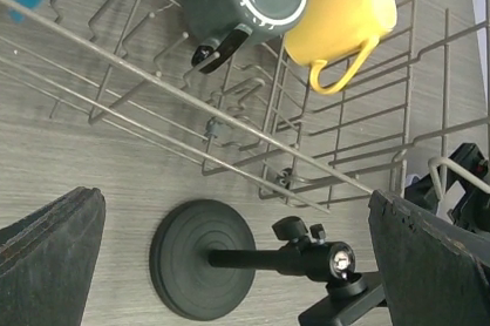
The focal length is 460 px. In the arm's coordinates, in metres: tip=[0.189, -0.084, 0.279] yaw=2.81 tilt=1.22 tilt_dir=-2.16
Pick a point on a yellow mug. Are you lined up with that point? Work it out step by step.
Yellow mug: pixel (351, 14)
Where the gripper would land if lowered straight down: (36, 235)
Offset right in the picture: about 0.229 m
Offset up in the picture: about 0.209 m
Picture right, in the arm's axes = (cos(yaw), sin(yaw)) = (cos(2.81), sin(2.81)) = (-0.946, 0.326)
Picture up, in the arm's axes = (-sin(yaw), cos(yaw)) = (-0.326, -0.946)
Move = offset right * picture right + offset up * picture up = 0.229 * (-0.946, 0.326) + 0.209 * (-0.326, -0.946) = (-0.285, -0.123) m
Goal = tip + move = (0.189, -0.084) + (-0.285, -0.123) = (-0.096, -0.207) m
Distance to move = sqrt((-0.285)^2 + (-0.123)^2) = 0.310 m
Lined up (within 0.02 m)? 0.310 >= 0.02, so no
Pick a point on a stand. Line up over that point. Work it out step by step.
Stand: pixel (204, 260)
Where the gripper would land if lowered straight down: (36, 235)
Offset right in the picture: about 0.145 m
Offset up in the picture: about -0.019 m
Picture right, in the arm's axes = (cos(yaw), sin(yaw)) = (cos(2.81), sin(2.81)) = (-0.946, 0.326)
Picture up, in the arm's axes = (-sin(yaw), cos(yaw)) = (-0.326, -0.946)
Move = offset right * picture right + offset up * picture up = 0.145 * (-0.946, 0.326) + (-0.019) * (-0.326, -0.946) = (-0.131, 0.065) m
Goal = tip + move = (0.189, -0.084) + (-0.131, 0.065) = (0.058, -0.019) m
Distance to move = sqrt((-0.131)^2 + 0.065^2) = 0.146 m
Lined up before the move (within 0.02 m)? 0.146 >= 0.02, so no
